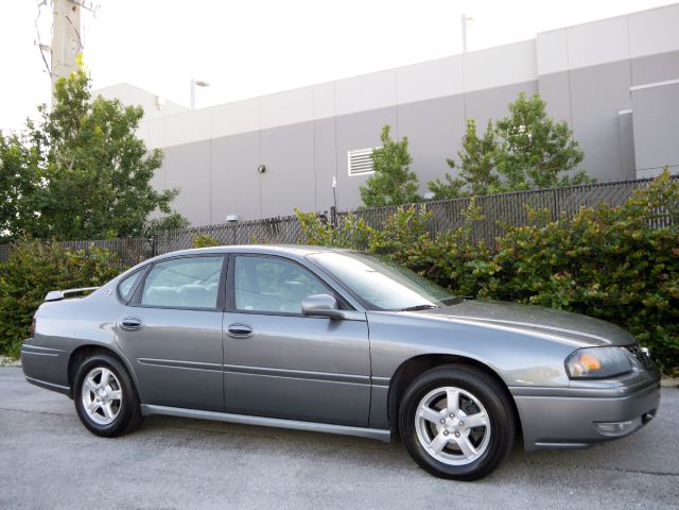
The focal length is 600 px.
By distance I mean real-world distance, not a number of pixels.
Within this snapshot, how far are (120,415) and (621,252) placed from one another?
16.8 ft

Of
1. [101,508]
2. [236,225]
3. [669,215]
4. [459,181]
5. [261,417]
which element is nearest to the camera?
[101,508]

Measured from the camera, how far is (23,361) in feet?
17.1

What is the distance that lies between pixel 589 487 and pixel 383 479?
1.16 m

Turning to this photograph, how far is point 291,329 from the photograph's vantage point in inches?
156

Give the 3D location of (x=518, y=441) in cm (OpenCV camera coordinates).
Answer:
(125, 130, 416)

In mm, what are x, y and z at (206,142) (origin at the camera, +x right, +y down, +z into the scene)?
(-5014, -4215, 22422)

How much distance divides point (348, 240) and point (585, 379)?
202 inches

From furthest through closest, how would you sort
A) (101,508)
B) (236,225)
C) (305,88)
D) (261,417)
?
1. (305,88)
2. (236,225)
3. (261,417)
4. (101,508)

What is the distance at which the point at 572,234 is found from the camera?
658 cm

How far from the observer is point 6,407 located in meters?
6.03

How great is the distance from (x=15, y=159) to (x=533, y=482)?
13888mm

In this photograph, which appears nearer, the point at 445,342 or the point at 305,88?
the point at 445,342

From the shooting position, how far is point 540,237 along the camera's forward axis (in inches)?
263

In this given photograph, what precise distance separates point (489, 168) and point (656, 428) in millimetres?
11165

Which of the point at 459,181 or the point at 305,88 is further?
the point at 305,88

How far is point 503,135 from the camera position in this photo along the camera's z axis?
14.8m

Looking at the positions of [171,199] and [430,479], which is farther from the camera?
[171,199]

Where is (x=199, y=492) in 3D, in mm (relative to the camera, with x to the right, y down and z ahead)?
(-815, 1385, 3477)

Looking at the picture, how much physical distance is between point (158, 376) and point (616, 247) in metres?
4.71

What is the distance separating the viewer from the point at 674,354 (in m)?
6.20

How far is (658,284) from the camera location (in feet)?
20.2

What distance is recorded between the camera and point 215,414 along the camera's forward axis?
4266mm
